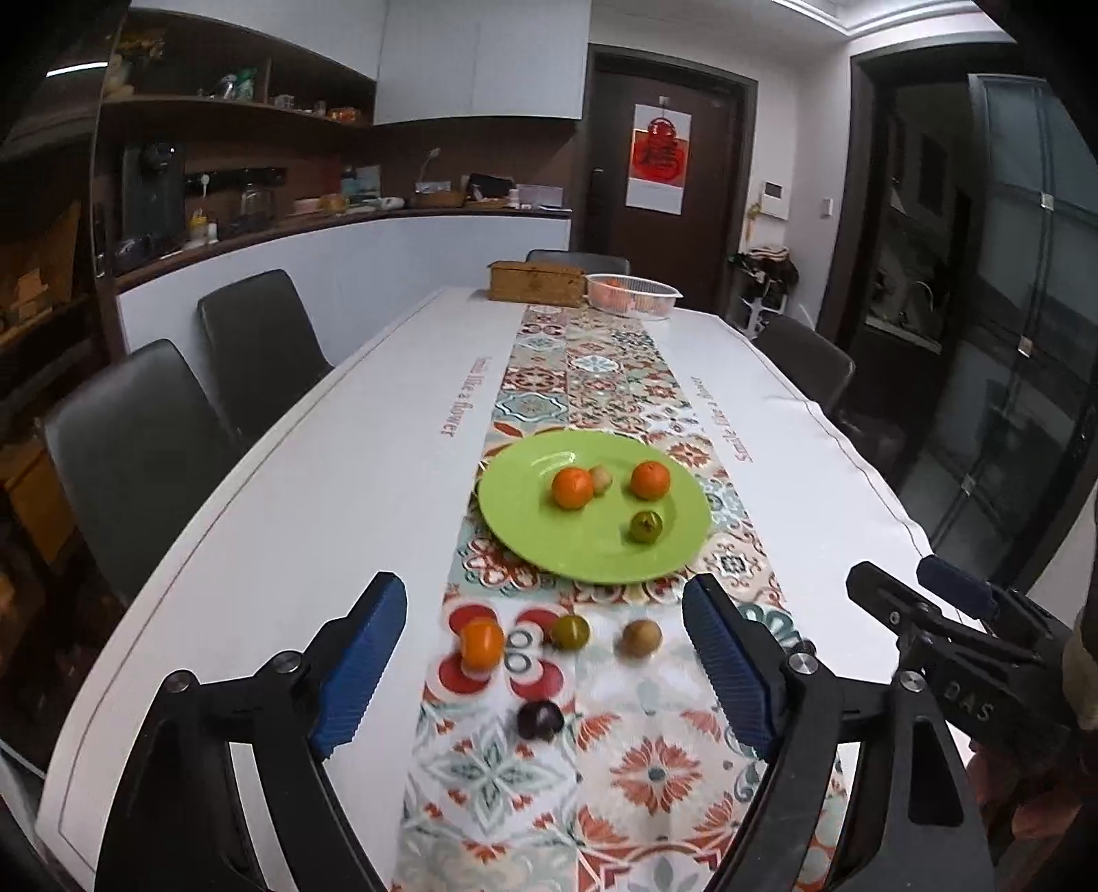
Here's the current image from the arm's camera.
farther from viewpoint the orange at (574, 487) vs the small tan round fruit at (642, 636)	the orange
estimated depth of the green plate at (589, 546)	359 mm
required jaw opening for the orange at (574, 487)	39 mm
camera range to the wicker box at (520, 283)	1058 mm
